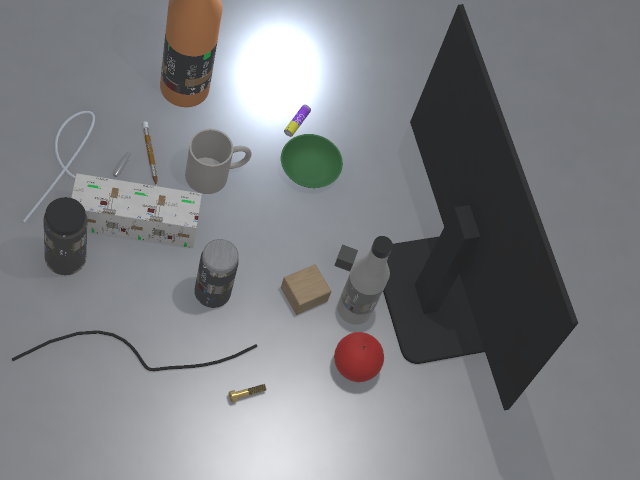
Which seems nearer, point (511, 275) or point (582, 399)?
point (511, 275)

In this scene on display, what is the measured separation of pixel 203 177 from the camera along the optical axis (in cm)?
227.1

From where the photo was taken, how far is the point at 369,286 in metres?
2.126

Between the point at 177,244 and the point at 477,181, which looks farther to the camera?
the point at 177,244

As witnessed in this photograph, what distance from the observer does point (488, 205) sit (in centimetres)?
199.5

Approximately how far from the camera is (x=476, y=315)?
6.916 feet

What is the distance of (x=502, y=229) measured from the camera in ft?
6.421

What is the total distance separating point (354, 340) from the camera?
215.8cm

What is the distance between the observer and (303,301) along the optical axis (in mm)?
2207

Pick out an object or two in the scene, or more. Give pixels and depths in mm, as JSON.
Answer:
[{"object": "battery", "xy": [297, 120], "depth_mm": 2396}, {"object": "jar", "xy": [65, 236], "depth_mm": 2088}]

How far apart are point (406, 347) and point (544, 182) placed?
436 mm

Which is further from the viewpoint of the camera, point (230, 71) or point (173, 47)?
point (230, 71)

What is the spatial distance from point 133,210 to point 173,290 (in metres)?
0.147

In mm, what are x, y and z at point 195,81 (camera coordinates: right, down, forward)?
(-213, -271, 2326)

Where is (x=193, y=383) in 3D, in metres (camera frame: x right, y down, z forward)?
(-0.201, 0.228, 2.155)

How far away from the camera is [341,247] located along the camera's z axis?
7.482ft

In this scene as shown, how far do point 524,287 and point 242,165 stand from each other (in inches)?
24.42

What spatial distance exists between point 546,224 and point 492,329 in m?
0.410
